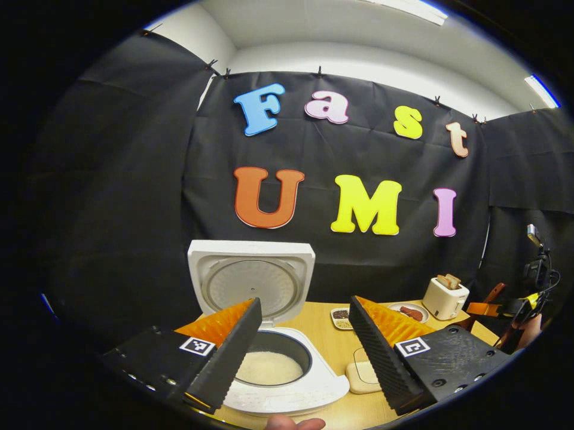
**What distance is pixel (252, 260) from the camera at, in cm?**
Estimated at 31.1 cm.

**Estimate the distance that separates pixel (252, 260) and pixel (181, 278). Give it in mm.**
680 mm

